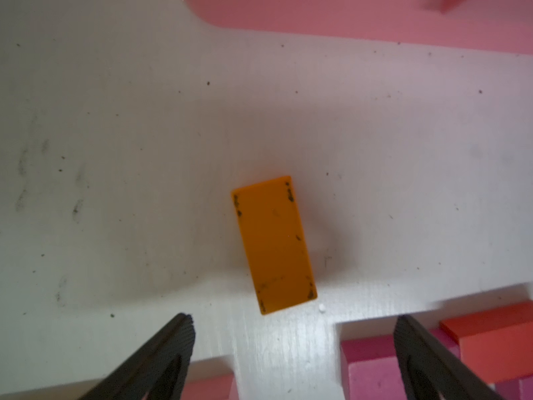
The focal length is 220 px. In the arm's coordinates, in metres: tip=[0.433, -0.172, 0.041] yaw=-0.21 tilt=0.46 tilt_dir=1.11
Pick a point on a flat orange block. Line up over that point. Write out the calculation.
Flat orange block: at (274, 244)
Going straight down, the gripper lands at: (293, 312)
Error right in the image ≈ -0.008 m
Error up in the image ≈ 0.030 m
Image right, in the arm's axes = (cos(yaw), sin(yaw)) = (cos(-0.21), sin(-0.21)) = (0.978, -0.208)
Image up, in the arm's axes = (-sin(yaw), cos(yaw)) = (0.208, 0.978)
Move = error right × image right + error up × image up = -0.008 × (0.978, -0.208) + 0.030 × (0.208, 0.978) = (-0.002, 0.031) m
Goal = tip + move = (0.433, -0.172) + (-0.002, 0.031) = (0.431, -0.141) m
Length of the move = √((-0.002)² + 0.031²) = 0.031 m
Lined up already (within 0.02 m)? 0.031 ≥ 0.02, so no
